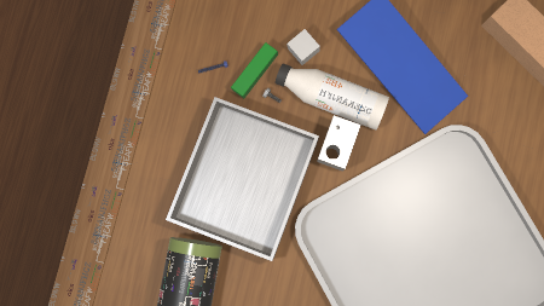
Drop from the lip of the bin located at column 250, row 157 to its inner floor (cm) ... 4.2
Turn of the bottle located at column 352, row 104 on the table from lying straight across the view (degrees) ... 22
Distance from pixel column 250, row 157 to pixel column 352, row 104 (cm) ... 15.9
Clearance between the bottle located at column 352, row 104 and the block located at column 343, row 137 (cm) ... 0.6
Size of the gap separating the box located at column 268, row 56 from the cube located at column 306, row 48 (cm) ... 1.6
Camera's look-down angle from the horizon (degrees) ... 85
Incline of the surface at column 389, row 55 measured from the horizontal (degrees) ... 11
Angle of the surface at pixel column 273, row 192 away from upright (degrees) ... 90
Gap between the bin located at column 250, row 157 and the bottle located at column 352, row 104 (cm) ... 3.8
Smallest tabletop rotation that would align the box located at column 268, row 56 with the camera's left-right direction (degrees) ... 53
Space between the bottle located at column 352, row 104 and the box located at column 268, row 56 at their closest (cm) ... 1.6
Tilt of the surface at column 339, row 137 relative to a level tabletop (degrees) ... 0
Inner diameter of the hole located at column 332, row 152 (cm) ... 1.9
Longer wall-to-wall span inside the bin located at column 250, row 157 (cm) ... 16.4
